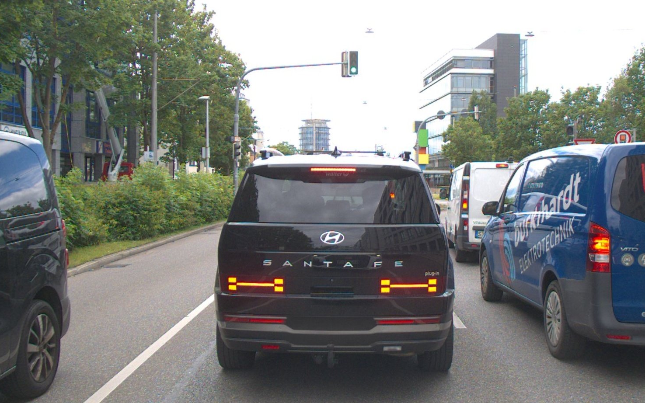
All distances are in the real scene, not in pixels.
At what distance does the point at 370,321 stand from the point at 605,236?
2.02m

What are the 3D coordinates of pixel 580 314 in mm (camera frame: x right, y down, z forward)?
(2166, 904, 5842)

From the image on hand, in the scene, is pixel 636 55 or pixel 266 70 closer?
pixel 266 70

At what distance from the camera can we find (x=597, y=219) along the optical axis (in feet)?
18.1

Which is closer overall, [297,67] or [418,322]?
[418,322]

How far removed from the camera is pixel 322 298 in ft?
16.1

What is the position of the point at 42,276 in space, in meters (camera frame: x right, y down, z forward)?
(-1.96, 0.50, 5.09)

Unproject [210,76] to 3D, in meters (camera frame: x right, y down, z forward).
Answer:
(-7.32, -7.83, 46.47)

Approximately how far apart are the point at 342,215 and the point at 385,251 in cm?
38

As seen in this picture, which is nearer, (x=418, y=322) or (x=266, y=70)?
(x=418, y=322)

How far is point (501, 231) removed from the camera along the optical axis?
8.74m

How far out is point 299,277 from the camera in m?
4.92

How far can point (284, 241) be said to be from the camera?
192 inches

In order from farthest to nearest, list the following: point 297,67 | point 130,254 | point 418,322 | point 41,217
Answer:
point 297,67 → point 130,254 → point 41,217 → point 418,322

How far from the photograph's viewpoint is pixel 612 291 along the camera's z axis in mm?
5355

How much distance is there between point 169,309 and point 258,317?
161 inches

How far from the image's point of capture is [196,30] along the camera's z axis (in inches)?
1747

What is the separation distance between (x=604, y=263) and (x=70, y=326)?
14.2ft

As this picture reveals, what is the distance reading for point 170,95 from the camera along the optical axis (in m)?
42.4

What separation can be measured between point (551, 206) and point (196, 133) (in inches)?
1876

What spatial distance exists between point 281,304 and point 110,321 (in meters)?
3.95

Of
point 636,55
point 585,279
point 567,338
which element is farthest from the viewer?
point 636,55

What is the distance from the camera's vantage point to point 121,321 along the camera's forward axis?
8.18 metres
